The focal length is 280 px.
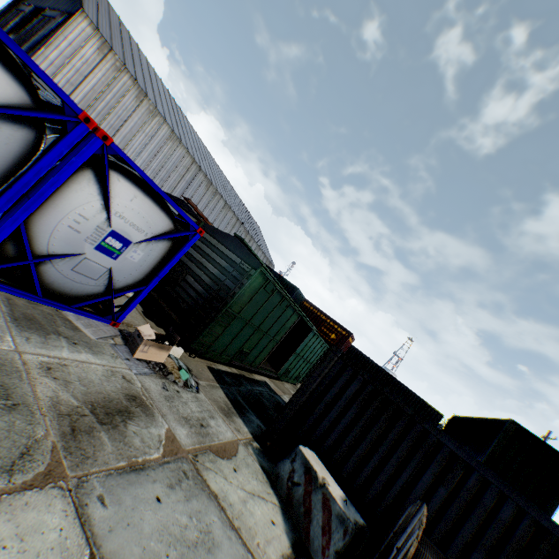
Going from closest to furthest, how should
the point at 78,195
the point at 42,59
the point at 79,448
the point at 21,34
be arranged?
the point at 79,448 < the point at 78,195 < the point at 42,59 < the point at 21,34

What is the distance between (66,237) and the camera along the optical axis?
4.89 m

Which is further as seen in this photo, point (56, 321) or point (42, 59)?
point (42, 59)

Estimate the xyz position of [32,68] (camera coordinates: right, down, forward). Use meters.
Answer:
(-3.12, -2.66, 3.56)

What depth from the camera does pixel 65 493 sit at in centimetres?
269

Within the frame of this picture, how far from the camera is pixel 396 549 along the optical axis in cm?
426

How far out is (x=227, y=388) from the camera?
8.63 meters

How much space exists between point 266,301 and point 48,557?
26.4ft

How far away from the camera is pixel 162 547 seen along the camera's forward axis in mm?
2929

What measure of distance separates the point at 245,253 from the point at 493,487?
26.2ft

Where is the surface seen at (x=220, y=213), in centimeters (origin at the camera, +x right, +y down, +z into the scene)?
(-925, -1029, 4382)

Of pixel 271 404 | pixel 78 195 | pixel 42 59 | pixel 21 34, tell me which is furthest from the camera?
pixel 21 34

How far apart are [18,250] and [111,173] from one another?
1946 millimetres

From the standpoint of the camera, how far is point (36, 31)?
83.8 ft

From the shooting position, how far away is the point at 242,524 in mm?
4067

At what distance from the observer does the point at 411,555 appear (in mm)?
4038

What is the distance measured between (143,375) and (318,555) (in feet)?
14.1

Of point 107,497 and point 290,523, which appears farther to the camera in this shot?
point 290,523

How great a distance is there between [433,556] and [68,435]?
17.1ft

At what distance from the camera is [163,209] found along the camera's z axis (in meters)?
6.08

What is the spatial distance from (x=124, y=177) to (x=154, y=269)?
227 centimetres

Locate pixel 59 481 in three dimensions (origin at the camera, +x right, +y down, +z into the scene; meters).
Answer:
(-2.13, 1.95, 2.74)

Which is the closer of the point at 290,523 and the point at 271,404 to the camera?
the point at 290,523
